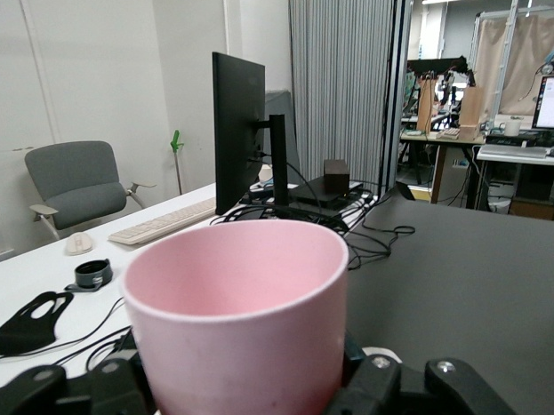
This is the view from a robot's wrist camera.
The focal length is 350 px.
How far back from the lens is the spot at x=356, y=79? No need to be exact.
=> 7 feet
When you look at this photo, can you tell me which of the two, the spot at x=370, y=195 or the pink cup at x=238, y=322, is positioned farther away from the camera that took it?
=> The spot at x=370, y=195
Estimate depth: the spot at x=347, y=113. No need to be exact.
=> 8 feet
Is the spot at x=60, y=37 set back farther from the camera than the spot at x=108, y=117?
=> No
